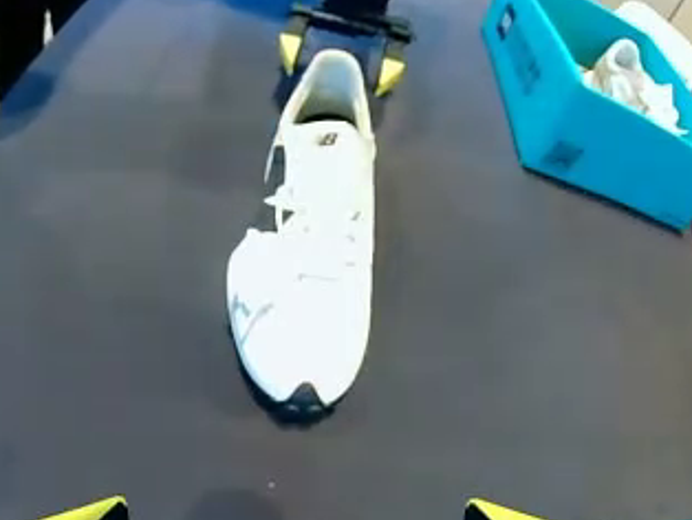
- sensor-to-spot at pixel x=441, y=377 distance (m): 0.37
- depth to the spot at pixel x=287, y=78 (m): 0.53
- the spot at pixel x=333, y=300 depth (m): 0.31
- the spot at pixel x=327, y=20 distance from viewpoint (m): 0.47
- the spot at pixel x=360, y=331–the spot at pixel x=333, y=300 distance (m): 0.03
